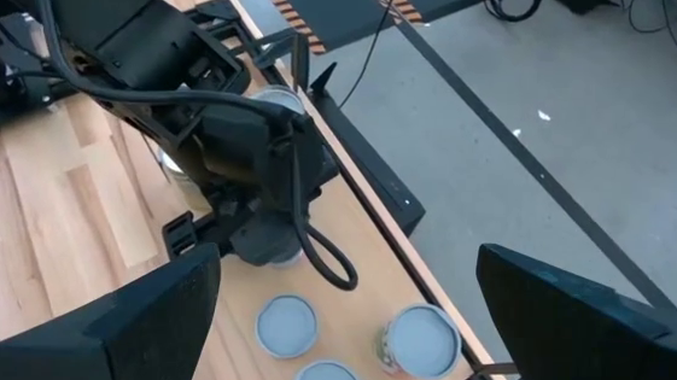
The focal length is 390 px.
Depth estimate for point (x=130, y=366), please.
About 6.2 centimetres
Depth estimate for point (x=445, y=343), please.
About 35.8 centimetres
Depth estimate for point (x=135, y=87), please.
About 23.4 centimetres
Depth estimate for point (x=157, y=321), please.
About 7.0 centimetres
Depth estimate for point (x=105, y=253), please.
About 48.4 centimetres
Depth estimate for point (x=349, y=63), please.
About 183.9 centimetres
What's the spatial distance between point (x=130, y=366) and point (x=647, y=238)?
About 196.4 centimetres
